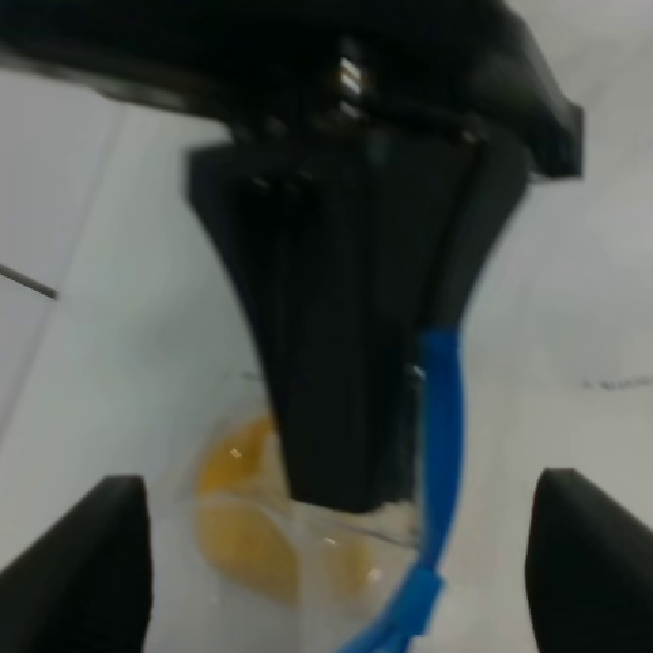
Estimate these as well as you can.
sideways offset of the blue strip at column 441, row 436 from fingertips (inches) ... right: 0.9
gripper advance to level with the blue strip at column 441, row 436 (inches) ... 1.8
